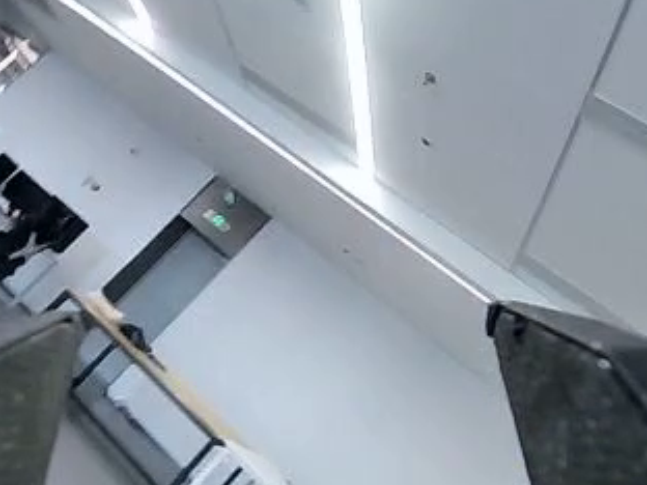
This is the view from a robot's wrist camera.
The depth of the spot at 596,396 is 0.072 m.
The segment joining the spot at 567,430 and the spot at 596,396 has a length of 0.008 m.
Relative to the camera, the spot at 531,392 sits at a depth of 0.090 m.
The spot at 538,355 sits 0.086 m from the camera.
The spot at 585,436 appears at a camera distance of 0.074 m.
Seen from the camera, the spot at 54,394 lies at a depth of 0.089 m.
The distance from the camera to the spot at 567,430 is 0.078 m.
